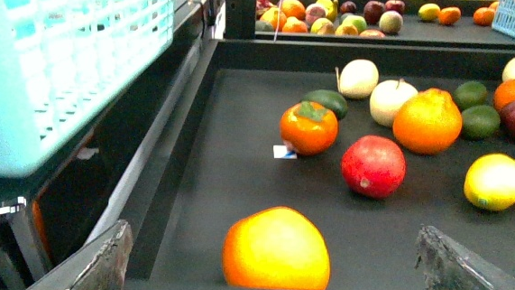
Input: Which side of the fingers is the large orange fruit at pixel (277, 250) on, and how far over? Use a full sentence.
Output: Relative to the jaws, the side-to-side position of the large orange fruit at pixel (277, 250) is 22 mm right.
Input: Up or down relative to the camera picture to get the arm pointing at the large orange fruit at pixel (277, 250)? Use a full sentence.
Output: In the wrist camera frame, the gripper points at the large orange fruit at pixel (277, 250) by going down.
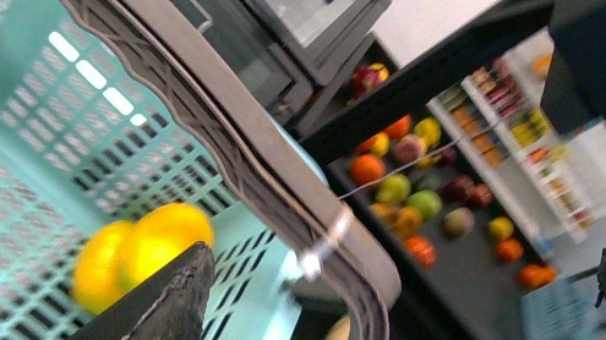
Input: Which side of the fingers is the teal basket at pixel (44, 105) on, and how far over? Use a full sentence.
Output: Relative to the jaws, the side-to-side position of the teal basket at pixel (44, 105) is 262 mm left.
